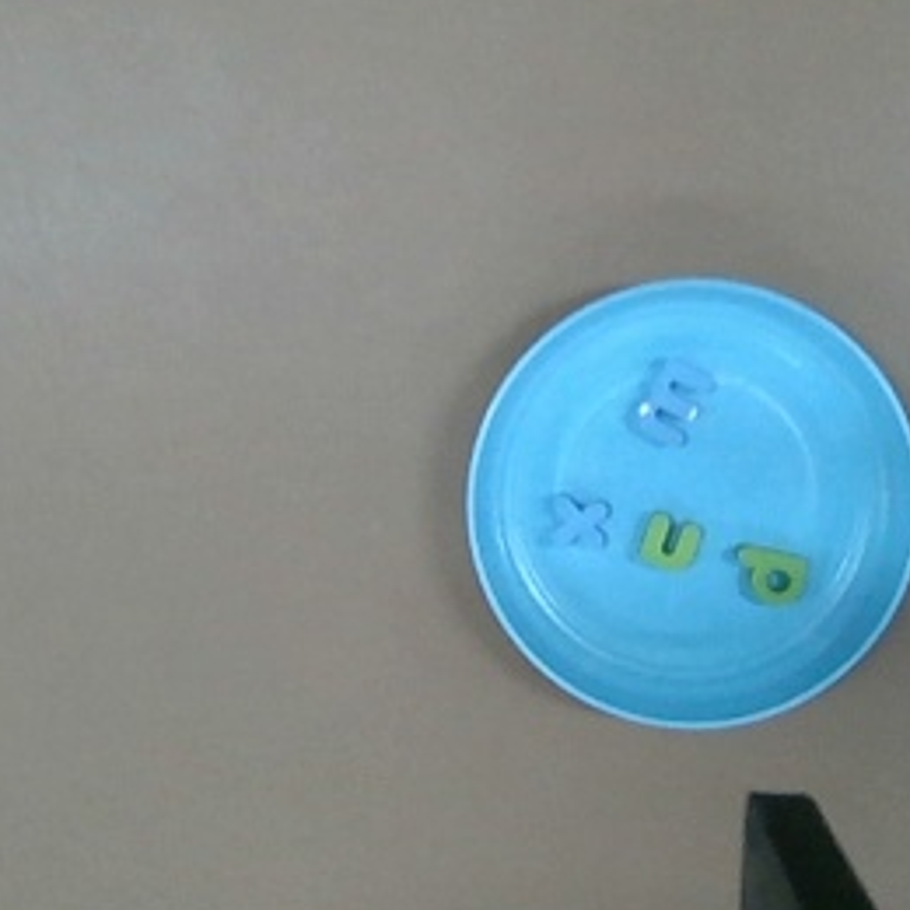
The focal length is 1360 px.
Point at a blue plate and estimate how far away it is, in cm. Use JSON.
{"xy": [691, 467], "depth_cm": 61.9}
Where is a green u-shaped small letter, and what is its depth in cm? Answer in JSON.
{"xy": [670, 544], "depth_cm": 61.6}
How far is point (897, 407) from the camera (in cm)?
59.0
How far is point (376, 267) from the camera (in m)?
0.63
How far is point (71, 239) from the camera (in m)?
0.63
